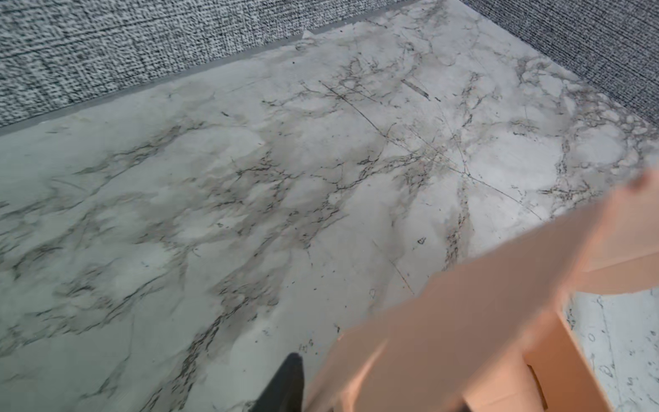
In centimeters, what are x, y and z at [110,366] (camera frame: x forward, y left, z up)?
(17.6, 12.5, -8.7)

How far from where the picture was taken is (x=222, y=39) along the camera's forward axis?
0.35m

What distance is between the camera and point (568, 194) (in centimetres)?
28.5

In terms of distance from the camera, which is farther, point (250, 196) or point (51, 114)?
point (51, 114)

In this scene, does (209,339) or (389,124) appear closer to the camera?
(209,339)

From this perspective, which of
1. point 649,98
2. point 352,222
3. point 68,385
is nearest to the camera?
point 68,385

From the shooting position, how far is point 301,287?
20.9cm

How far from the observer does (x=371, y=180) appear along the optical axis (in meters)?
0.27

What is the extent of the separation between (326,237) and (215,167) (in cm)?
11.4

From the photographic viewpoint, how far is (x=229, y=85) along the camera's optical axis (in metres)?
0.32

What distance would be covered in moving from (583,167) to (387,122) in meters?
0.24

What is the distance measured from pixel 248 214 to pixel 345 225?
80 mm

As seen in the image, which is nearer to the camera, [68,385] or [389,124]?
[68,385]

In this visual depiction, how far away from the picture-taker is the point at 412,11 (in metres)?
0.47

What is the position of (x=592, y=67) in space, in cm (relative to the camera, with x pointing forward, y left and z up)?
(45.4, -46.6, 23.0)

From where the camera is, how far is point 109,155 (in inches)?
9.94

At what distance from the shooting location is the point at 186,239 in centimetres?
22.0

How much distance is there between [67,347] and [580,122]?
0.56 meters

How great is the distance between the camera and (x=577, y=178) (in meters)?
0.30

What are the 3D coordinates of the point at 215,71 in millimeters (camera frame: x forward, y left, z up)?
(327, 124, 140)

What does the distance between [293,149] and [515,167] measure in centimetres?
24.2

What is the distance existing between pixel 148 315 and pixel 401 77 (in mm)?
346

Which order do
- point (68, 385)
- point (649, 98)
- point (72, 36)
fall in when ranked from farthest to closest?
point (649, 98), point (72, 36), point (68, 385)
